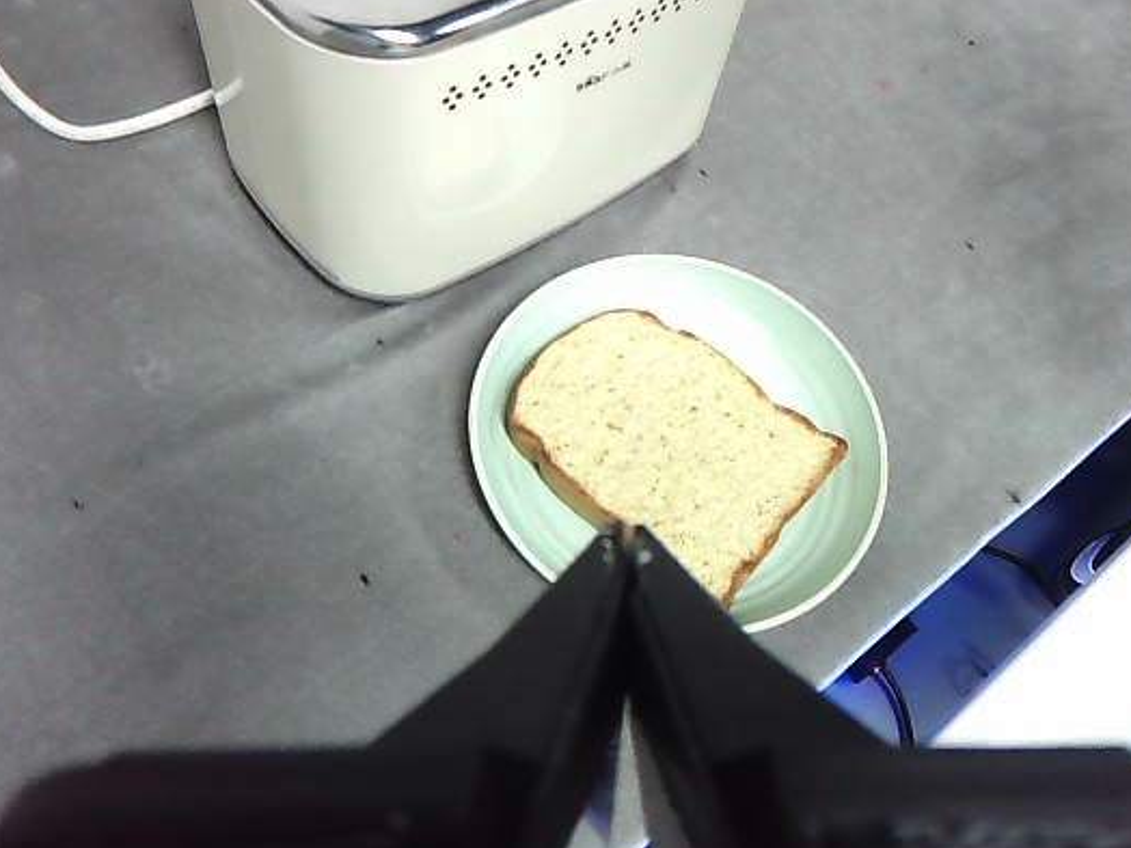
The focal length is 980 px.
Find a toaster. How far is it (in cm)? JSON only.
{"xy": [478, 121], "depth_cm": 39.8}
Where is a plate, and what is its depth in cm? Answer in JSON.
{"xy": [568, 292], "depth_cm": 50.0}
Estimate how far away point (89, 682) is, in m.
0.386
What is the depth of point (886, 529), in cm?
47.6
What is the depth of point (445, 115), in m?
0.382
